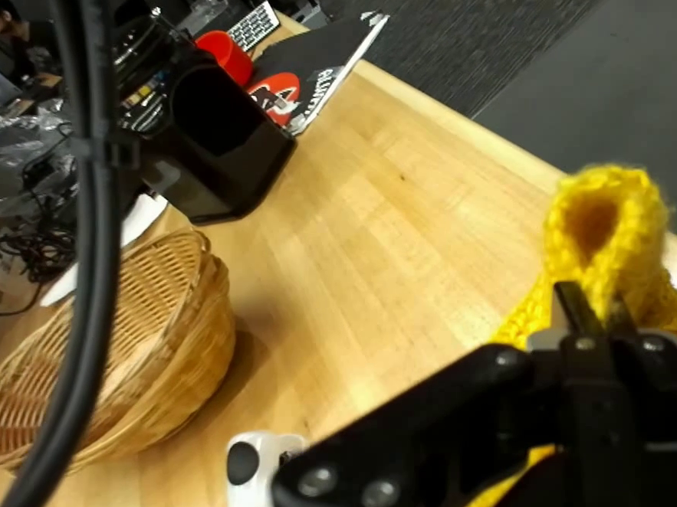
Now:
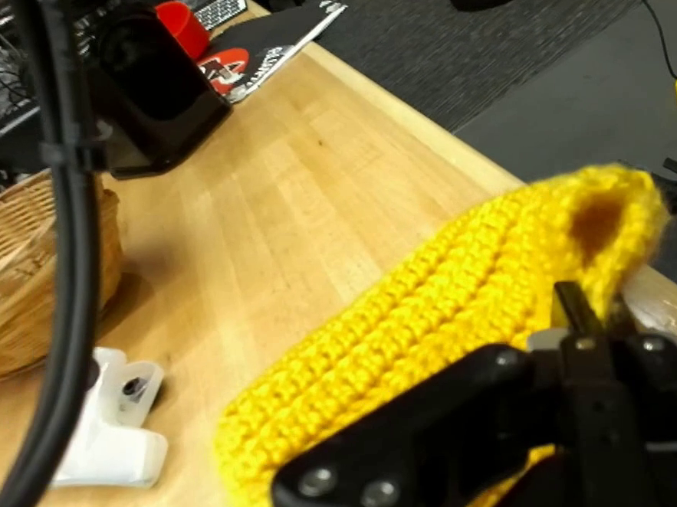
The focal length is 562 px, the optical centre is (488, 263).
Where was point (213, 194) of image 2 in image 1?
[302, 240]
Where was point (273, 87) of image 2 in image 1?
[333, 115]
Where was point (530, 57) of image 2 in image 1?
[551, 21]
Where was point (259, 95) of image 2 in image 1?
[320, 124]
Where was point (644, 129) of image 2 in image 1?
out of view
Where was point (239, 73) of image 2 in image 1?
[294, 102]
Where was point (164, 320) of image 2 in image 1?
[289, 382]
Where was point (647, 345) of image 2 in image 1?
on the gripper
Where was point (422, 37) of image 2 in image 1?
[435, 12]
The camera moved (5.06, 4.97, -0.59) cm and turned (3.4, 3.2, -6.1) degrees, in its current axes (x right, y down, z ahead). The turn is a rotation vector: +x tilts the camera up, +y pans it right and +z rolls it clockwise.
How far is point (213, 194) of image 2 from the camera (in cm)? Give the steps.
In image 1: (302, 240)
Lens distortion: small
With the camera's turn undone = (302, 240) rotated by (-3.4, -3.2, 6.1) degrees = (269, 251)
Disparity in y = 251 - 194 = 57 px
Pixels from centre = 251 - 263 = -12 px
Depth = (focal length * move down - pixels from centre * move ahead) / disparity = (562 * 4.97 - (-12) * (-0.59)) / 57 = (2793.14 - 7.08) / 57 = 2786.06 / 57 = 48.9 cm
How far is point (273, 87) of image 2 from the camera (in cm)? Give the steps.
In image 1: (333, 115)
Lens distortion: small
With the camera's turn undone = (333, 115) rotated by (-3.4, -3.2, 6.1) degrees = (316, 131)
Disparity in y = 131 - 87 = 44 px
Pixels from centre = 131 - 263 = -132 px
Depth = (focal length * move down - pixels from centre * move ahead) / disparity = (562 * 4.97 - (-132) * (-0.59)) / 44 = (2793.14 - 77.88) / 44 = 2715.26 / 44 = 61.7 cm
